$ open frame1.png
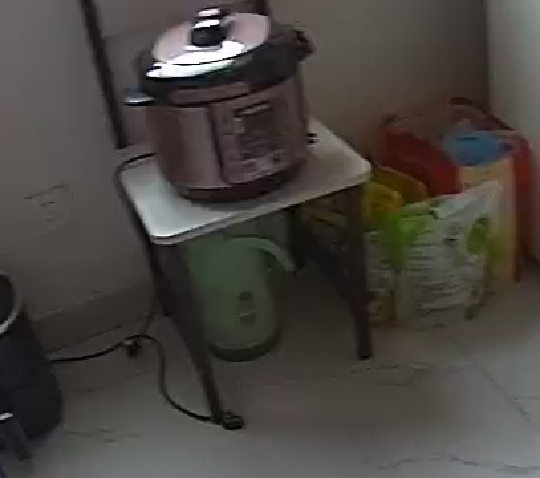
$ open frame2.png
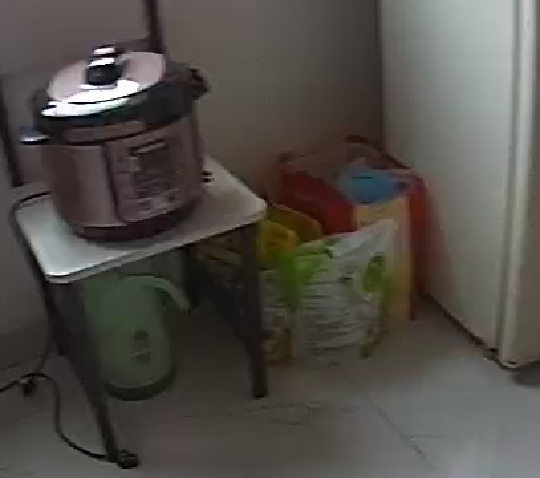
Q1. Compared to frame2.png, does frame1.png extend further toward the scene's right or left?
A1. left

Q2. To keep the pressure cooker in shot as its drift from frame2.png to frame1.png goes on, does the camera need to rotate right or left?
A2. right

